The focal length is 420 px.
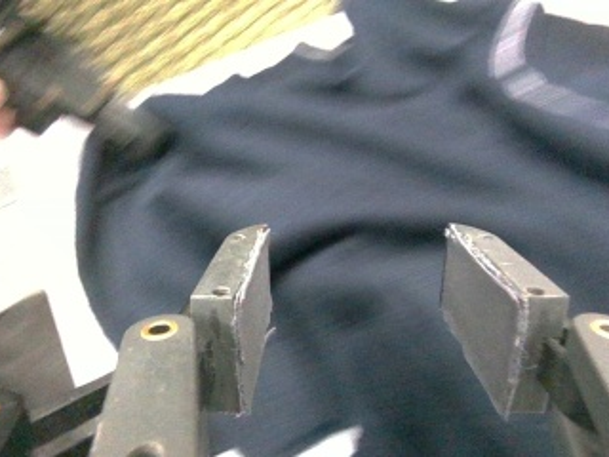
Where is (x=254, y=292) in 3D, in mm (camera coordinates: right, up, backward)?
(-10, -13, -84)

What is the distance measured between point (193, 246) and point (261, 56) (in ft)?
0.663

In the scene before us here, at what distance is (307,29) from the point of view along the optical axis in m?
0.379

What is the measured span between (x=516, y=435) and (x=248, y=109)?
0.248 metres

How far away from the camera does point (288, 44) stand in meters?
0.364

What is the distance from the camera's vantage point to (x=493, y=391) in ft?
0.258

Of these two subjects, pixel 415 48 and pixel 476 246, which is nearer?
pixel 476 246

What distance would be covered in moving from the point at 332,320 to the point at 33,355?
24.8 cm

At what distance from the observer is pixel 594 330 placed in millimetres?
64

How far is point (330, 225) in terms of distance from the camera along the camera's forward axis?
0.739 feet

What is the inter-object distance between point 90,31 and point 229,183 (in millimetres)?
175

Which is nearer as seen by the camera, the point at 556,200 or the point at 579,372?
the point at 579,372

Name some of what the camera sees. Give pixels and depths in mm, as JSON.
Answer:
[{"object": "vest", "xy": [412, 172], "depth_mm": 250}]

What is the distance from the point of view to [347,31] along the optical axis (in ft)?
1.215

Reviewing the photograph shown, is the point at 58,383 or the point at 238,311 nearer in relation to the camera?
the point at 238,311

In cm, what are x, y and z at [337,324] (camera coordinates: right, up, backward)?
(1.6, -4.6, -19.6)

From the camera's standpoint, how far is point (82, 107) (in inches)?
9.83

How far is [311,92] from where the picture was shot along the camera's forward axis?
314mm
